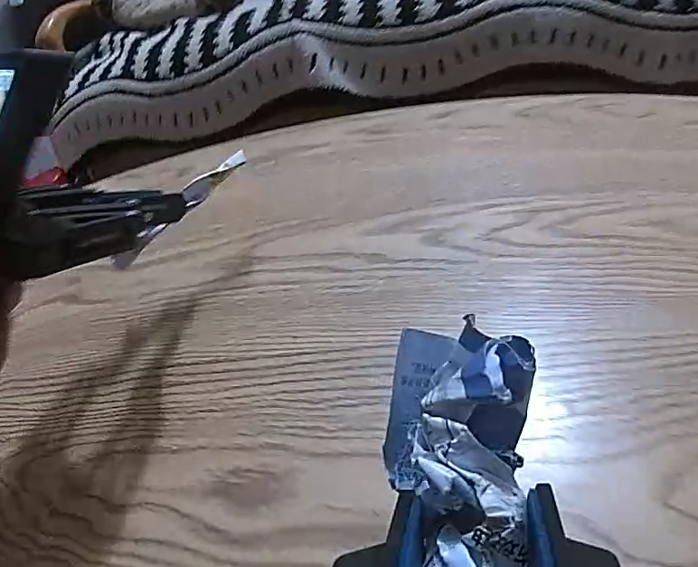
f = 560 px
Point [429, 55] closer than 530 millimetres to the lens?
no
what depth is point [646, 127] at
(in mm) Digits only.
387
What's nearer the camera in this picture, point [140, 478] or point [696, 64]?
point [140, 478]
